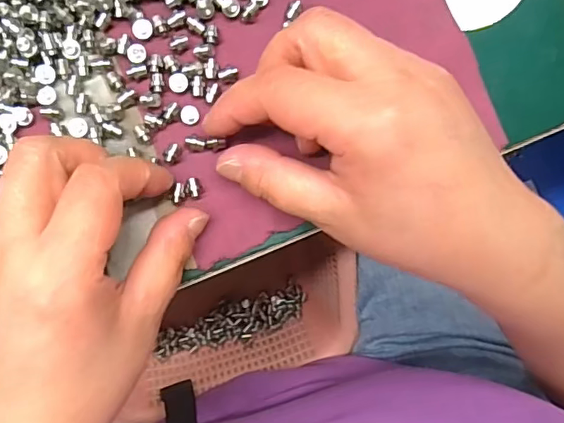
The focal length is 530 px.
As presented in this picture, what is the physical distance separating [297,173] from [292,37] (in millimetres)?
51

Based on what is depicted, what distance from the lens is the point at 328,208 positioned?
204mm

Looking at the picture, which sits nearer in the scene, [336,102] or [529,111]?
[336,102]

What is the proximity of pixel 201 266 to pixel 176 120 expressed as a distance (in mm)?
65

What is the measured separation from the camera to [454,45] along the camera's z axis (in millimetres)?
243

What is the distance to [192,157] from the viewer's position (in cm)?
23.2

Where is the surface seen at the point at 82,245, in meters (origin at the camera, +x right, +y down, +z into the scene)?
(-0.066, 0.011, 0.171)

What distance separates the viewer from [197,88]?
229 millimetres

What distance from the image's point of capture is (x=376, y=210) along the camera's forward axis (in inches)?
7.42

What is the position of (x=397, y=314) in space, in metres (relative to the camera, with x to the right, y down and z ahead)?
(0.083, 0.075, 0.388)

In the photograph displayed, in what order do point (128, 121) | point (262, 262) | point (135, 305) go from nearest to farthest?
point (135, 305)
point (128, 121)
point (262, 262)

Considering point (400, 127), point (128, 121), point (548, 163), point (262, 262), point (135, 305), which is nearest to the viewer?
point (400, 127)

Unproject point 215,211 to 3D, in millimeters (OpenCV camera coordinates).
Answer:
(-30, 0, 232)

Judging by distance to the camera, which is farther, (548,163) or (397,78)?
(548,163)

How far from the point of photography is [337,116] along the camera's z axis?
0.177 meters

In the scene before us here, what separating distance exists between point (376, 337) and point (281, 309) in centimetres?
9.7

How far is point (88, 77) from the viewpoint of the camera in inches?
8.94

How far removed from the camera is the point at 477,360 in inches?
15.22

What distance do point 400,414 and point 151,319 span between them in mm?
113

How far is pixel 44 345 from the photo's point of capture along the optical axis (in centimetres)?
16.8

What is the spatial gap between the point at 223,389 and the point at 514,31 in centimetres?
29.9

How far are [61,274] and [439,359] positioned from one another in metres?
0.302

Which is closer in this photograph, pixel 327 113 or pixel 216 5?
pixel 327 113
